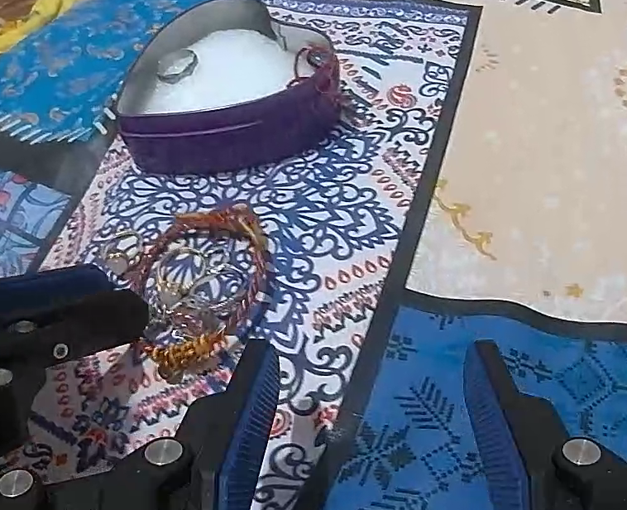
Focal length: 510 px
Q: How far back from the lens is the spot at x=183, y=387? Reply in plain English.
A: That's 16.1 centimeters.
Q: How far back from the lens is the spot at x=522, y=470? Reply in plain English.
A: That's 7.2 centimeters.
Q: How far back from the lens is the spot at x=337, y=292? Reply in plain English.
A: That's 17.2 centimeters.
